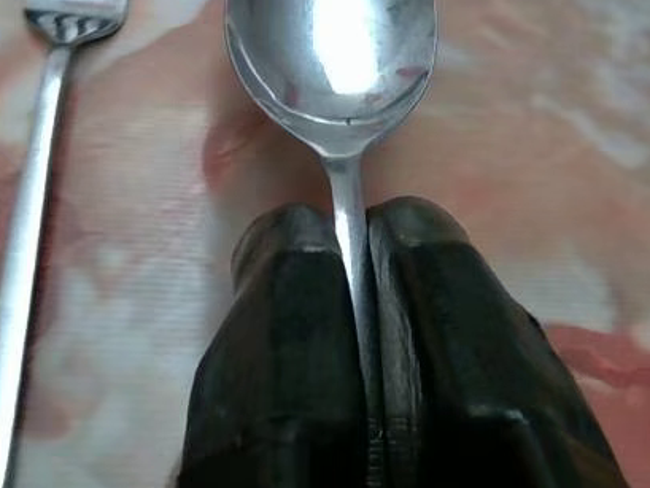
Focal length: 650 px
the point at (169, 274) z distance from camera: 12.0 cm
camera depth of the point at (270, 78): 12.4 cm
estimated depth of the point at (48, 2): 14.3 cm
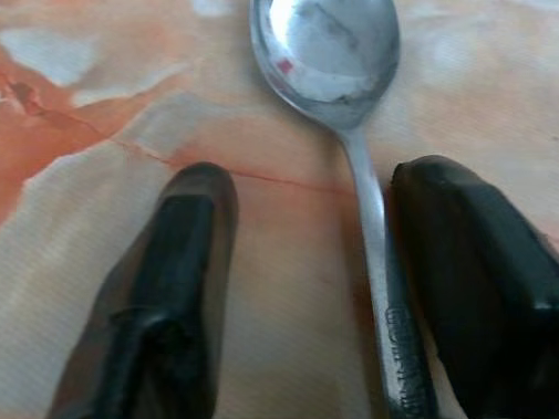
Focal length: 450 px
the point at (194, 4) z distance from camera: 14.4 cm
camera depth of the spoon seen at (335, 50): 12.3 cm
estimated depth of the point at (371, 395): 8.5 cm
